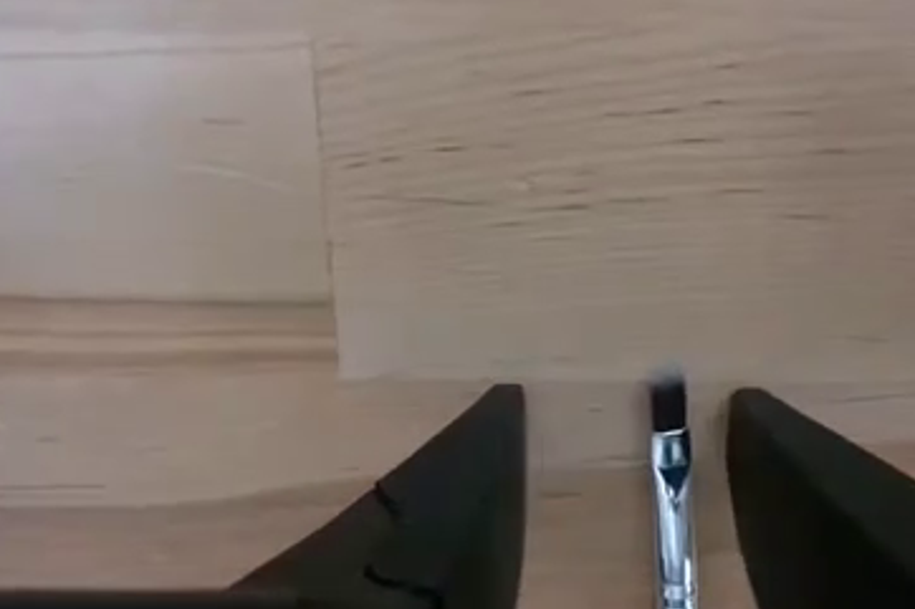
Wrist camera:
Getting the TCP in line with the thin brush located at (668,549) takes 1 centimeter to the right and 2 centimeters down.
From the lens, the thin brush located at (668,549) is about 12 centimeters away.
